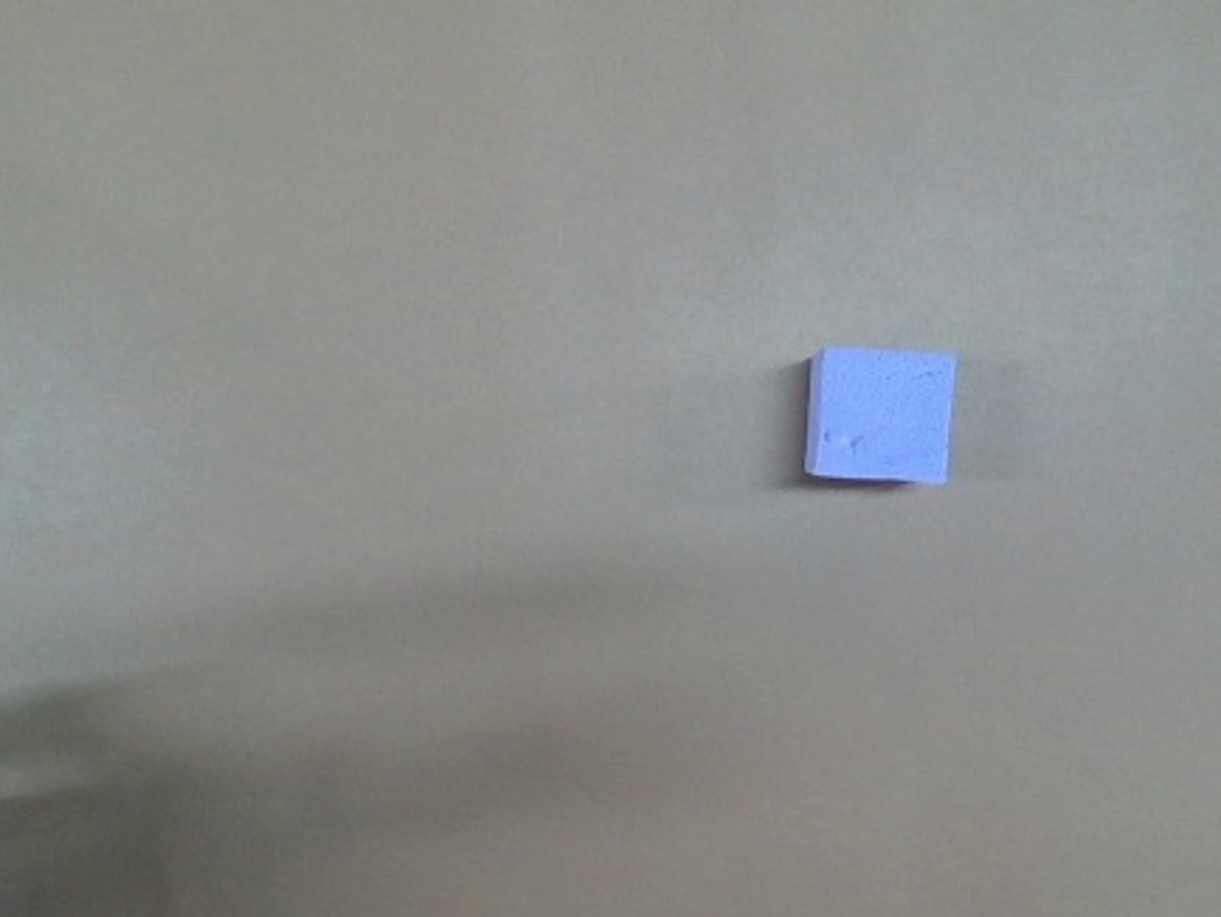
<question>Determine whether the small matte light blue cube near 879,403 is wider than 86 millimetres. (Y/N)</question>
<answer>N.</answer>
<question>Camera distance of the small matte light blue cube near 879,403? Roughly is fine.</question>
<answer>0.50 metres.</answer>
